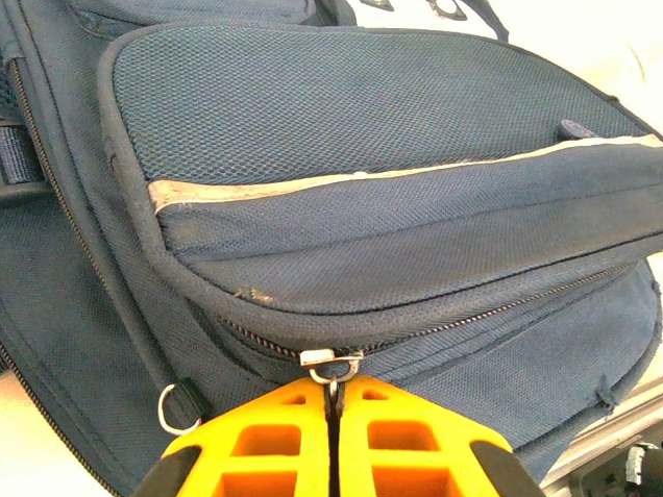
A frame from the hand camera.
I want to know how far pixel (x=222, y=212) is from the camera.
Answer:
Approximately 11 cm.
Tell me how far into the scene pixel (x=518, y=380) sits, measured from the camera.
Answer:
Approximately 14 cm.
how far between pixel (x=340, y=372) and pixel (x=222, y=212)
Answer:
Approximately 5 cm.
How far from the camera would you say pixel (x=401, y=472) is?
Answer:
Approximately 6 cm.
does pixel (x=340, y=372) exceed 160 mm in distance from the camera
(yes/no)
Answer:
No.
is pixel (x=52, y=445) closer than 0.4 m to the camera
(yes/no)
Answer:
Yes.
